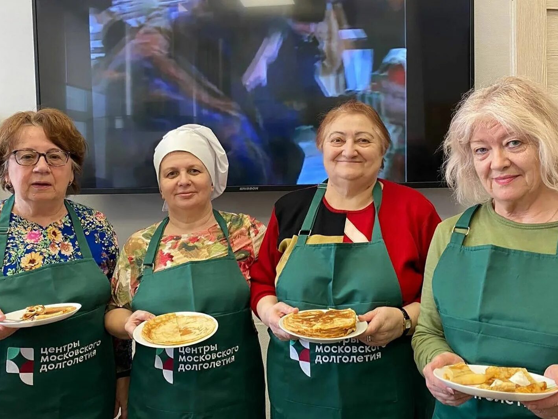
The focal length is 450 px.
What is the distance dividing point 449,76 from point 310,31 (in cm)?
77

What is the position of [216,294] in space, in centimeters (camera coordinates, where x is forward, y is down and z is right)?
(161, 30, -22)

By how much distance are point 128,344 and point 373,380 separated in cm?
99

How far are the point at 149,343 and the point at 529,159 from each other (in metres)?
1.16

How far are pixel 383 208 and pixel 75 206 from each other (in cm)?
116

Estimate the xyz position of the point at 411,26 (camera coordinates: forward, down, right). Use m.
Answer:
(2.37, -0.96, 0.70)

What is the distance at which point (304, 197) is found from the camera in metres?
1.73

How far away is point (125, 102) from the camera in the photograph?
2443 mm

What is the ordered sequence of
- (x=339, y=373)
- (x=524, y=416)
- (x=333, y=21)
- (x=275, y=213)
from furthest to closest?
(x=333, y=21)
(x=275, y=213)
(x=339, y=373)
(x=524, y=416)

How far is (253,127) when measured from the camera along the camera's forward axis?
2425 millimetres

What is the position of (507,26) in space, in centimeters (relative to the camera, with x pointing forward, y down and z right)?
(248, -101, 126)

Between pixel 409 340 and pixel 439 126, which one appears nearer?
pixel 409 340

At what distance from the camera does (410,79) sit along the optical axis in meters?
2.38

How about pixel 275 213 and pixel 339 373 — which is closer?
pixel 339 373

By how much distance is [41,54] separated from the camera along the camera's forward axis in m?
2.44

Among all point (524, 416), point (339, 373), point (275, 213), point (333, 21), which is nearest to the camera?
point (524, 416)

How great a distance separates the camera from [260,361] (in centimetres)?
174

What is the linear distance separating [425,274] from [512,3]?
175 cm

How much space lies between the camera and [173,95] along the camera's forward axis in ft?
7.96

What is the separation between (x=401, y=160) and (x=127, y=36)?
1602 millimetres

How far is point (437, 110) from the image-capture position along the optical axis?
94.6 inches

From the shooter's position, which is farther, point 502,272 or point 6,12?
point 6,12

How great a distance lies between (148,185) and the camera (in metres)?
2.46
